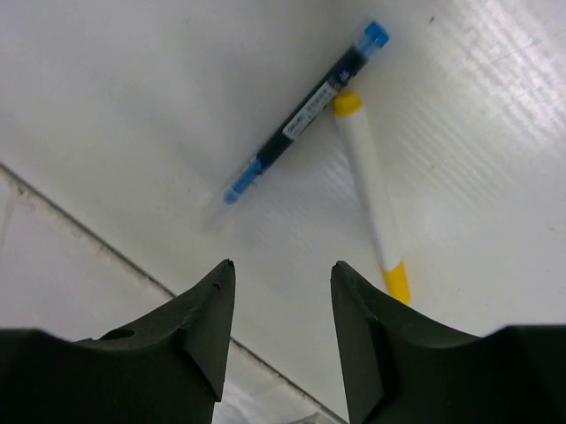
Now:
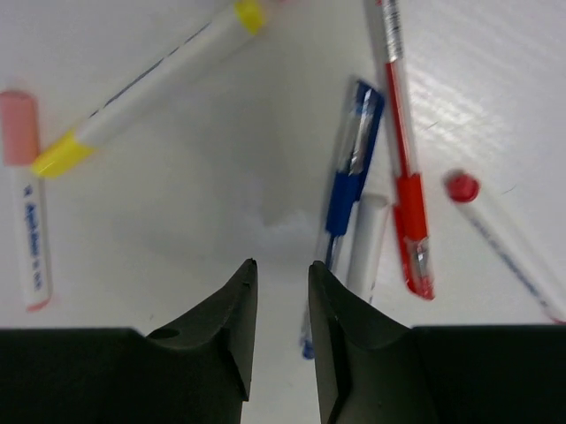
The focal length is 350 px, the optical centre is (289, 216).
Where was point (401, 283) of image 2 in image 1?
out of view
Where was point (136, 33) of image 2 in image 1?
out of view
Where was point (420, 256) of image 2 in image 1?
out of view
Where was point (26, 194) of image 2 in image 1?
out of view
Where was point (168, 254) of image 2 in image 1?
out of view
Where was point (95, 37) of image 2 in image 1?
out of view
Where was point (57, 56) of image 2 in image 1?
out of view
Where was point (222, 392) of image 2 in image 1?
on the gripper
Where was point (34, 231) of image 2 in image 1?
out of view
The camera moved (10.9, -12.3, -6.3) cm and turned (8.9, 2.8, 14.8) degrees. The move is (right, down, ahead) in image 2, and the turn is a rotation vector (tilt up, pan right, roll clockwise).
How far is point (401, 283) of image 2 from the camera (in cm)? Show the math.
Match in image 1: out of view, so can't triangulate
Depth ≈ 17.3 cm
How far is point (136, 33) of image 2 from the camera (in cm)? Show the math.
Match in image 1: out of view, so can't triangulate
Depth ≈ 13.4 cm
